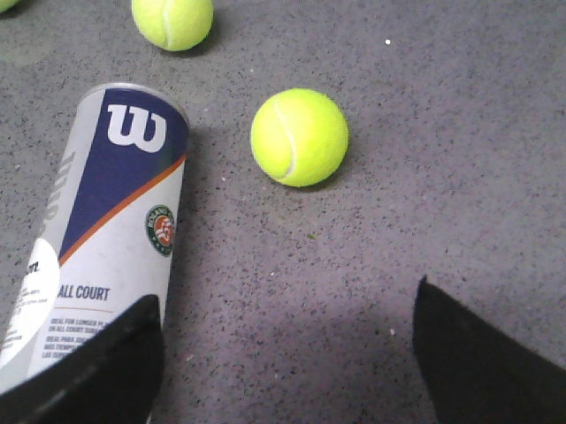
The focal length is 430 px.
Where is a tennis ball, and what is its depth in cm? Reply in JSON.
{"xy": [299, 127], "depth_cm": 26.5}
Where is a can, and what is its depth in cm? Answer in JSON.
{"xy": [103, 251], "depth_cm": 21.4}
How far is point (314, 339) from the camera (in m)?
0.25
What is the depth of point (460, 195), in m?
0.30
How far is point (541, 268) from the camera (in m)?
0.27
